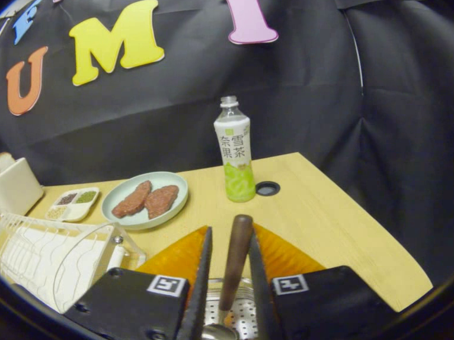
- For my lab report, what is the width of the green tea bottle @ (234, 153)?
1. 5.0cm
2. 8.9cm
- 1
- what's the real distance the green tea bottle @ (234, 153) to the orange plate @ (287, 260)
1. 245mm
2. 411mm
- 1
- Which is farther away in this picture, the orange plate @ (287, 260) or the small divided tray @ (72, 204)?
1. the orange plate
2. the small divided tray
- 2
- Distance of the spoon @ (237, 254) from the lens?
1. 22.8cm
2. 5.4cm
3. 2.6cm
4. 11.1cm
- 4
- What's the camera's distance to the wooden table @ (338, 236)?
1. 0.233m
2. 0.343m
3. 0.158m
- 1
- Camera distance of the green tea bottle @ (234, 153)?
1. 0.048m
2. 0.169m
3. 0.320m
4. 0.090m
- 3
